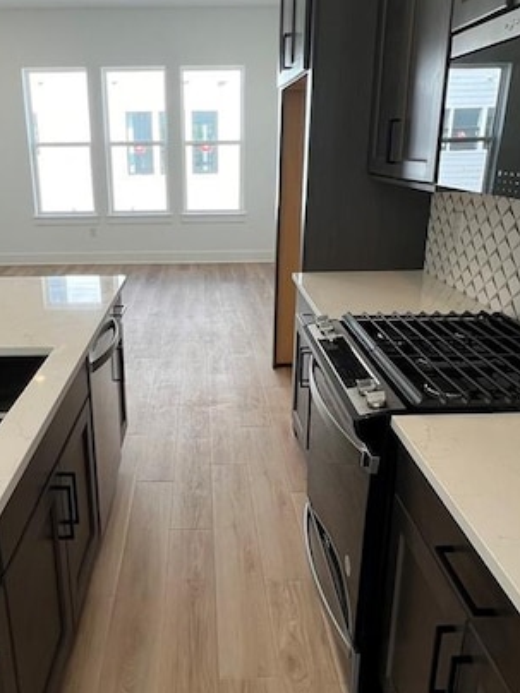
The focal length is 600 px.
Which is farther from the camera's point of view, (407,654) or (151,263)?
(151,263)

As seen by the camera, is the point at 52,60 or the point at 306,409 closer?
the point at 306,409

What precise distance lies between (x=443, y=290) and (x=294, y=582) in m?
1.35

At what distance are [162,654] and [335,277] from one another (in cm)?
174

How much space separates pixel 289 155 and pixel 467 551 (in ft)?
9.51

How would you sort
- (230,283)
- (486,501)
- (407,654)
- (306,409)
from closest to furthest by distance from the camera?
(486,501)
(407,654)
(306,409)
(230,283)

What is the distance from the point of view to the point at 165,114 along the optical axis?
695 centimetres

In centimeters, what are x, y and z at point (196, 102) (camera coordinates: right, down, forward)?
(-78, -290, 698)

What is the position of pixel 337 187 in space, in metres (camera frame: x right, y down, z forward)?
(0.34, -0.75, 2.85)

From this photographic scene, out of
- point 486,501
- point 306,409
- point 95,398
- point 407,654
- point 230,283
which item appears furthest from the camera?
point 230,283

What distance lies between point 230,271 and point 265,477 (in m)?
4.38

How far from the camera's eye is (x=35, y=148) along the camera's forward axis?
6965 millimetres

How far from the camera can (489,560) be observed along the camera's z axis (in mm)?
1022

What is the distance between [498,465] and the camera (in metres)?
1.27

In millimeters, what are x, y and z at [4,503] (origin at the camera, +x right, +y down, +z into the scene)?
(-489, 295, 1101)

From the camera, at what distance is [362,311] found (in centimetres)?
235

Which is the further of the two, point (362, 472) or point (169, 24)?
point (169, 24)

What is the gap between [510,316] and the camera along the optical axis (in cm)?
219

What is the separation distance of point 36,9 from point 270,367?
17.0 ft

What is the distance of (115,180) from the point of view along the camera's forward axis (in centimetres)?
716

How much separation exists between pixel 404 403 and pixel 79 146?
658 centimetres

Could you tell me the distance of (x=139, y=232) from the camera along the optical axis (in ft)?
24.1

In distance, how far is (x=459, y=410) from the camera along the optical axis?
4.90 ft
